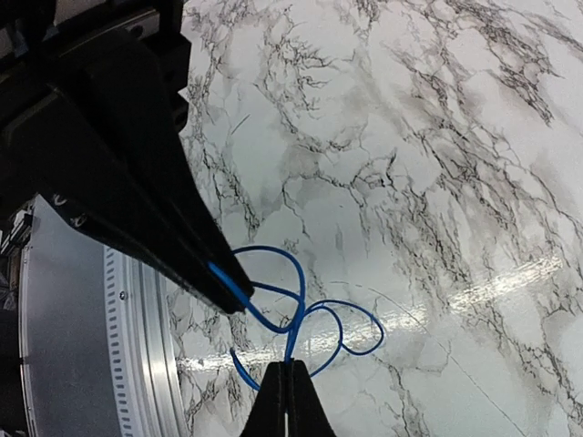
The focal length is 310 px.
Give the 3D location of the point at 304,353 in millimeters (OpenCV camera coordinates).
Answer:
(15, 103, 221)

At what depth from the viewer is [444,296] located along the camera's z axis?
188 mm

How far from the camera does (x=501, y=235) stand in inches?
7.06

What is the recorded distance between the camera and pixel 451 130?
21.6 centimetres

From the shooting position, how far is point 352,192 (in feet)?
0.79

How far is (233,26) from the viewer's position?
0.40 meters

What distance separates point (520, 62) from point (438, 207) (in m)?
0.16

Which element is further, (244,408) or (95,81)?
(244,408)

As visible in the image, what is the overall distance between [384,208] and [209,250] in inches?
6.83

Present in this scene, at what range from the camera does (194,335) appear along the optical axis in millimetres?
272

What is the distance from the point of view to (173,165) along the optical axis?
0.08 m

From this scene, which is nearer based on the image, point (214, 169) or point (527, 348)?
point (527, 348)

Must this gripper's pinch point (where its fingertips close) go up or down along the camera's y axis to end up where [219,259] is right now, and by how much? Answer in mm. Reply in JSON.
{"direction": "up", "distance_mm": 40}

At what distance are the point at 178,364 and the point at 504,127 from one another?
35.4 centimetres

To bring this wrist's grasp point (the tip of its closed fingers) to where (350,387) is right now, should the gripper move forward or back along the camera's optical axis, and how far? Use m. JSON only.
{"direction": "forward", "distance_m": 0.104}

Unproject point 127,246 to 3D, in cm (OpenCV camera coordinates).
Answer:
(-5.3, 1.0, 9.8)

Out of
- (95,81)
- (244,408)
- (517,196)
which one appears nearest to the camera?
(95,81)

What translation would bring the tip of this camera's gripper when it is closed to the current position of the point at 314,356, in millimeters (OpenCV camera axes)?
(22, 52, 123)

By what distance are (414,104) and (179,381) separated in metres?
0.33

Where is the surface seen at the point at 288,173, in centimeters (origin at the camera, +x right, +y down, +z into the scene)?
(0.4, -3.8, 27.5)

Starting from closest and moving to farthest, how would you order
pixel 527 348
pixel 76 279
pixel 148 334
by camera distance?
pixel 527 348 → pixel 148 334 → pixel 76 279

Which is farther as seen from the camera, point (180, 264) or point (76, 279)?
point (76, 279)

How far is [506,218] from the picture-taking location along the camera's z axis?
18.1 cm

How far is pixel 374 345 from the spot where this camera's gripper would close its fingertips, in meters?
0.13

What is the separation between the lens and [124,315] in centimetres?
33.1

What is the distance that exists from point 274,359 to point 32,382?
23.02 inches

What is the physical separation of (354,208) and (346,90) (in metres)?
0.12
